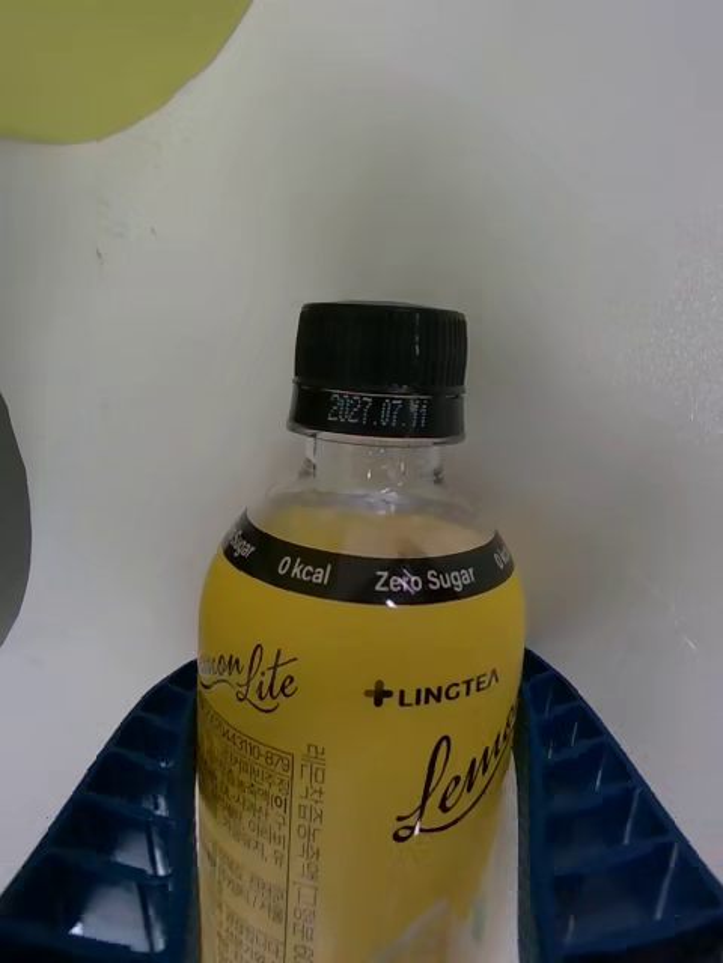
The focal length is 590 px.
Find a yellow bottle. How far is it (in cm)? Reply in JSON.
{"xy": [360, 664], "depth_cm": 10.3}
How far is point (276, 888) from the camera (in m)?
0.114
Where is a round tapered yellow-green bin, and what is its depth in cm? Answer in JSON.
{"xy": [53, 71], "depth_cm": 12.8}
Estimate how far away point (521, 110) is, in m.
0.119
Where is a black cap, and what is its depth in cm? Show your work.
Position in the image: (369, 369)
Edges: (296, 366), (465, 373)
Apparent size = √((465 − 296)² + (373 − 366)²) = 169 px
True size ≈ 3.4 cm
Depth = focal length × true size ÷ apparent size = 590 × 3.4 ÷ 169 = 11.9 cm
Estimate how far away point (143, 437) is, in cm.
17.4
